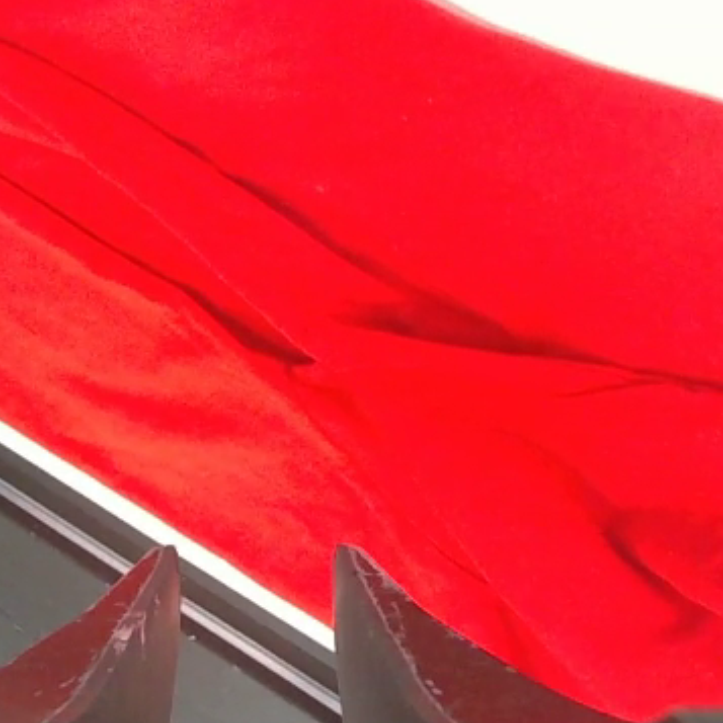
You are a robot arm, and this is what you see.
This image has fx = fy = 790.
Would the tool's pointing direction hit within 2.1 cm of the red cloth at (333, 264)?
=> Nope.
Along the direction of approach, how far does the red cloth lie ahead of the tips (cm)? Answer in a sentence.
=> The along-axis distance from the fingertips to the red cloth works out to 13.2 cm.
